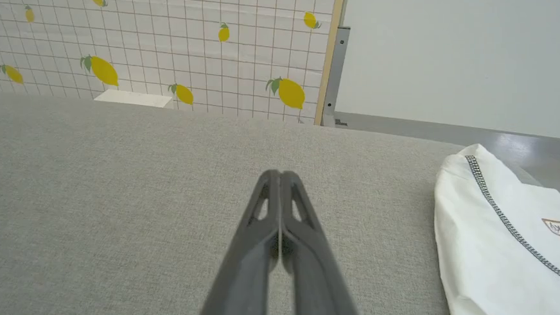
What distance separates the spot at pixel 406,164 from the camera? Roughly 401mm.
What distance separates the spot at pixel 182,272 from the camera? Roughly 239mm.
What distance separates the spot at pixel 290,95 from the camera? Roughly 951mm.
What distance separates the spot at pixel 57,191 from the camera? Roughly 290mm.
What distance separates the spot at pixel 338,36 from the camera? Roughly 974mm.
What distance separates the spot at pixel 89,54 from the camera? Roughly 941mm.
